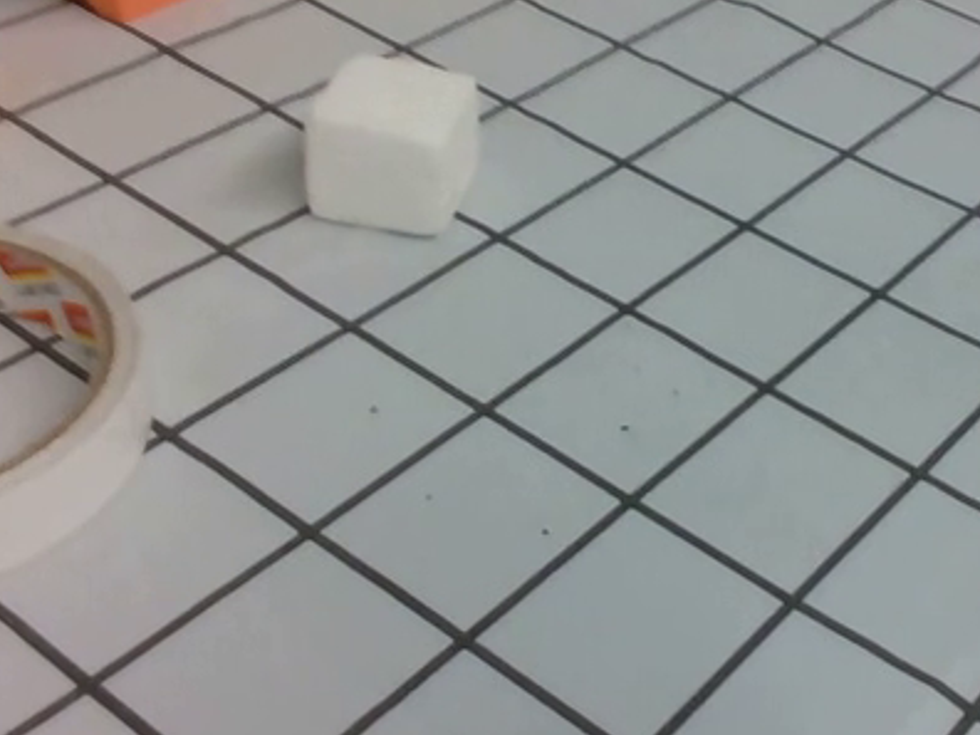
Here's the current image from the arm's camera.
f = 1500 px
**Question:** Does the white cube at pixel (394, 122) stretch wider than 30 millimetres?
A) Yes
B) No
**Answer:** A)

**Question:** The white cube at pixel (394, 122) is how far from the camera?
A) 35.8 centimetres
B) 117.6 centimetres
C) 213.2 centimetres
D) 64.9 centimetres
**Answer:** A)

